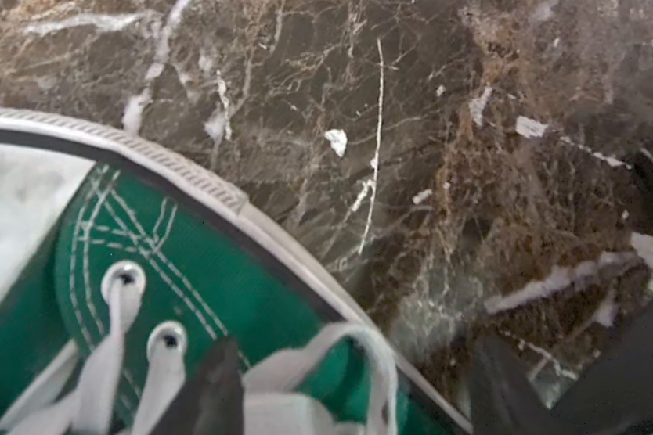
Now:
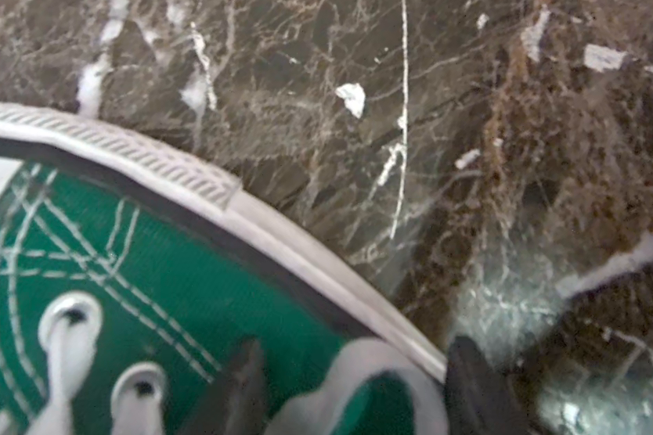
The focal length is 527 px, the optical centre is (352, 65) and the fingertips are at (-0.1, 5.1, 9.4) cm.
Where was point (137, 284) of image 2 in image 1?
[172, 261]
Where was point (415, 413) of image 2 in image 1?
[372, 369]
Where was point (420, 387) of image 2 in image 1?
[377, 351]
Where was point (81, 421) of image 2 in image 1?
[127, 355]
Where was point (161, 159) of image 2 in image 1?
[192, 172]
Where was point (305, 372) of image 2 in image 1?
[292, 339]
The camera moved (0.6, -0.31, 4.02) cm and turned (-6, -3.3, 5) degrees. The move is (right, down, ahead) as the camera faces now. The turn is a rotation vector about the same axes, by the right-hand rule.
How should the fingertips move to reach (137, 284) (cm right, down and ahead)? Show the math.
Same point in image 1: (172, 261)
Lens distortion: small
Without the rotation = (172, 261) rotated by (6, 3.3, -5) degrees = (225, 210)
Disparity in x = 225 - 137 = 88 px
Pixels from centre = 225 - 352 = -127 px
Depth = (focal length * move right - pixels from centre * move ahead) / disparity = (527 * 0.6 - (-127) * 4.02) / 88 = (316.2 - (-510.54)) / 88 = 826.74 / 88 = 9.4 cm
Right of the camera ~ -3.8 cm
Down from the camera ~ 3.6 cm
Offset = (right, down, depth) - fingertips = (-3.8, 3.6, 9.4) - (-0.1, 5.1, 9.4) = (-3.7, -1.5, 0.0) cm
Would the fingertips close on that exact spot? maybe
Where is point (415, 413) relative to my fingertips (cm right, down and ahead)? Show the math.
Same point in image 1: (372, 369)
Lens distortion: small
Without the rotation = (372, 369) rotated by (6, 3.3, -5) degrees = (424, 297)
Disparity in y = 297 - 413 = -116 px
Pixels from centre = 297 - 65 = 232 px
Depth = (focal length * move down - pixels from centre * move ahead) / disparity = (527 * (-0.31) - 232 * 4.02) / (-116) = (-163.37 - 932.64) / (-116) = -1096.01 / (-116) = 9.4 cm
Right of the camera ~ 1.1 cm
Down from the camera ~ 5.9 cm
Offset = (right, down, depth) - fingertips = (1.1, 5.9, 9.4) - (-0.1, 5.1, 9.4) = (1.2, 0.8, 0.0) cm
Would the fingertips close on that exact spot? yes
